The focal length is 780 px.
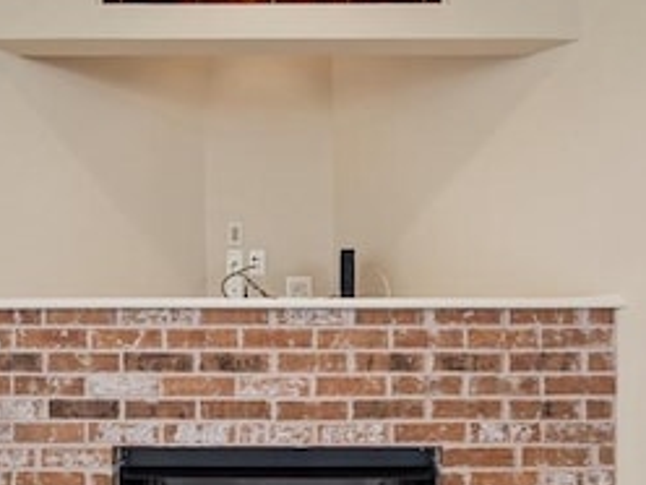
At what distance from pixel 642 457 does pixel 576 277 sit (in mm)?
564

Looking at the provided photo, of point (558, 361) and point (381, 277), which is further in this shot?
point (381, 277)

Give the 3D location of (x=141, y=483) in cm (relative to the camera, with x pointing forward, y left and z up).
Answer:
(225, 55, -73)

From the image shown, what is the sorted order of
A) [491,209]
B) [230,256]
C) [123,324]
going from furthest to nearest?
[230,256], [491,209], [123,324]

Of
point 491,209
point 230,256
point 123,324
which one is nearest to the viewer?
point 123,324

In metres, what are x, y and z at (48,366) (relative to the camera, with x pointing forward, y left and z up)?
(2.18, 0.81, -0.36)

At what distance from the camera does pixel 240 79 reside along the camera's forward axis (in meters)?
3.30

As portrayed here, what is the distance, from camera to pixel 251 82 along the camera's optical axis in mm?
3312

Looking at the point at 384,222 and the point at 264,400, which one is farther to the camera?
the point at 384,222

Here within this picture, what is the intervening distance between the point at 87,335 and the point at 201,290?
95cm

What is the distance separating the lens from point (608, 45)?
2.46m

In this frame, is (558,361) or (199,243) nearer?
(558,361)

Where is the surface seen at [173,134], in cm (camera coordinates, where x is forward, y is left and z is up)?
(306, 59, 40)

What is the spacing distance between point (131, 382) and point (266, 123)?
1455mm

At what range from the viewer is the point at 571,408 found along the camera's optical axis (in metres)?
2.30

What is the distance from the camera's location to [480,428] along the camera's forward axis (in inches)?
88.9

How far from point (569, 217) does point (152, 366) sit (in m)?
1.35

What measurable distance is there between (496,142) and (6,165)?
159 cm

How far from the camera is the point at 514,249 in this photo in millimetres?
2602

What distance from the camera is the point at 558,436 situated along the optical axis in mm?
2282

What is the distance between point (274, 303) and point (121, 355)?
0.47 m

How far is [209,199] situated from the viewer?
10.5 feet

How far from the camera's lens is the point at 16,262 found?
2.42 meters
